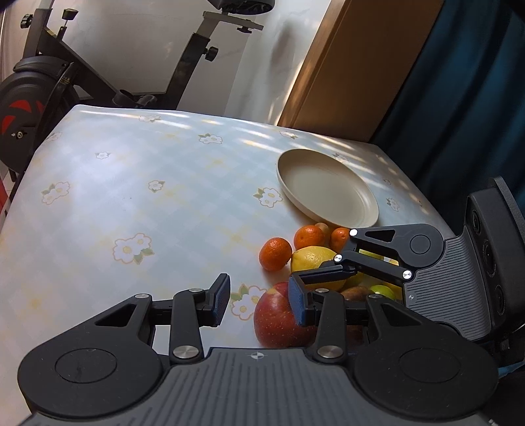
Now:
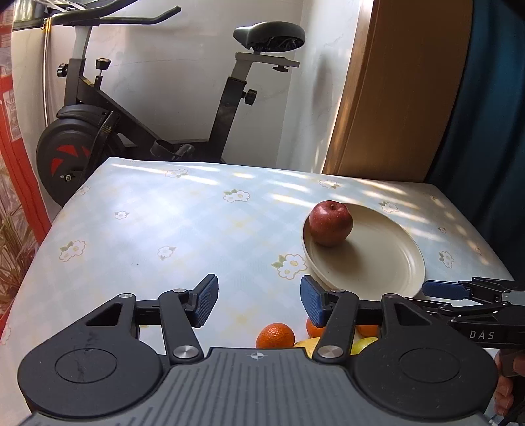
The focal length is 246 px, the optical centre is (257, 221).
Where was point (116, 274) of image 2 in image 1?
[109, 208]
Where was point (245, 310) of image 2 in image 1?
[239, 232]
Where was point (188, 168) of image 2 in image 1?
[159, 114]
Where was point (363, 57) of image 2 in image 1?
[331, 30]
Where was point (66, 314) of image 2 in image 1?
[60, 255]
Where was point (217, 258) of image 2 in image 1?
[203, 189]
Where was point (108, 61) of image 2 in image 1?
[75, 12]
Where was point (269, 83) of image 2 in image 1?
[228, 42]
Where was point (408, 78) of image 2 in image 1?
[367, 52]
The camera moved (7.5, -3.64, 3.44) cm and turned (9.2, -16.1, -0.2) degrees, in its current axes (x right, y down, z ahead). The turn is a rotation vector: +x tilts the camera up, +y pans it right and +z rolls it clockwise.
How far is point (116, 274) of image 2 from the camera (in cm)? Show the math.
In image 1: (109, 208)
Lens distortion: too large to triangulate
Estimated depth ≈ 26.6 cm
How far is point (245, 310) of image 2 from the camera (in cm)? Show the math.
In image 1: (239, 232)
Lens distortion: small
Without the rotation = (239, 232) rotated by (-9.2, 16.1, 0.2) degrees = (309, 273)
Disparity in x = 309 − 245 = 64 px
Pixels from centre = 309 − 257 = 52 px
Depth = (focal length × move right − pixels from centre × move ahead) ÷ disparity = (246 × 7.5 − 52 × 3.44) ÷ 64 = (1845 − 178.88) ÷ 64 = 1666.12 ÷ 64 = 26.0 cm
